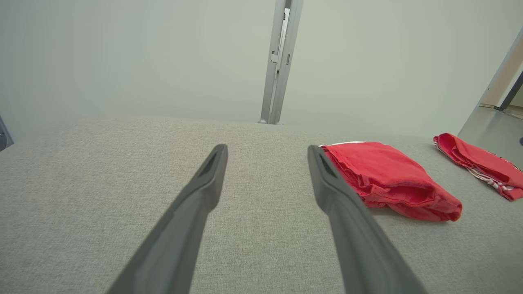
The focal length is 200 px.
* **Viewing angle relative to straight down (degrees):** 56
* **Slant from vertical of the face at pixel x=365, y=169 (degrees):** 70
